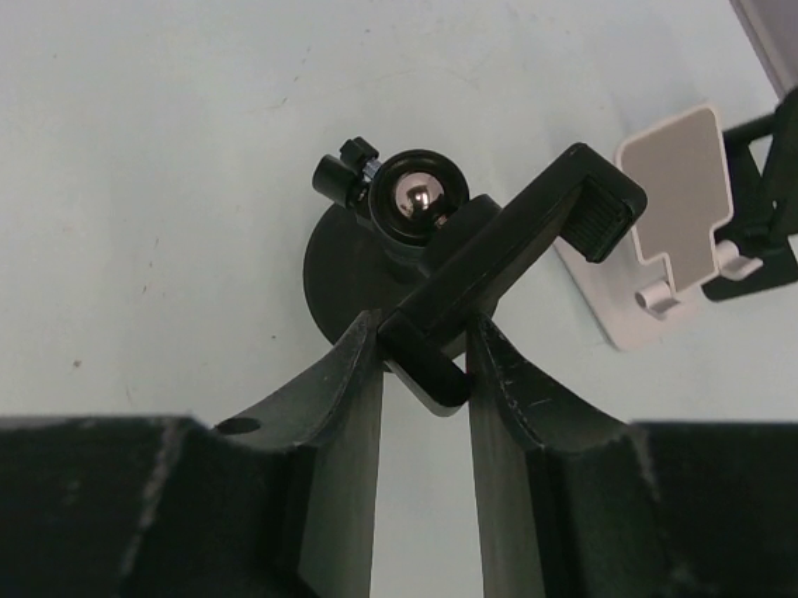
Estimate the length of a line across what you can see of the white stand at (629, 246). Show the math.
Actual size ≈ 10.9 cm
Opposite edges: (575, 278), (729, 188)
Size in the image = √((729 - 575)² + (278 - 188)²) = 178 px
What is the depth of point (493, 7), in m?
0.43
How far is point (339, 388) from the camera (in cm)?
9.4
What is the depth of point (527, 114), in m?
0.40
